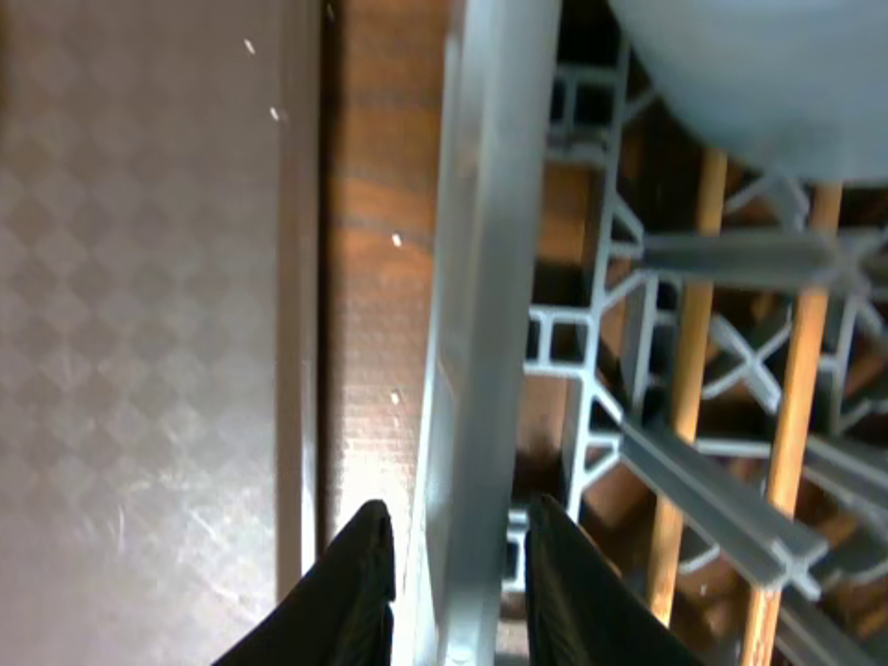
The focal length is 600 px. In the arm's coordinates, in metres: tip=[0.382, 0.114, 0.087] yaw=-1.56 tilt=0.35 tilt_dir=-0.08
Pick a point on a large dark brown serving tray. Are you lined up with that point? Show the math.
Large dark brown serving tray: at (82, 370)
Going straight down, the gripper lands at: (446, 550)
Gap right in the picture ≈ -0.111 m
Gap up in the picture ≈ 0.014 m
Picture right, in the arm's axes = (cos(yaw), sin(yaw)) = (cos(-1.56), sin(-1.56)) = (0.011, -1.000)
Picture up, in the arm's axes = (-sin(yaw), cos(yaw)) = (1.000, 0.011)
Move = gap right * picture right + gap up * picture up = -0.111 * (0.011, -1.000) + 0.014 * (1.000, 0.011) = (0.013, 0.111) m
Goal = tip + move = (0.382, 0.114) + (0.013, 0.111) = (0.395, 0.225) m
Distance to move = sqrt(0.013^2 + 0.111^2) = 0.112 m
Lined up (within 0.02 m)? 0.112 >= 0.02, so no
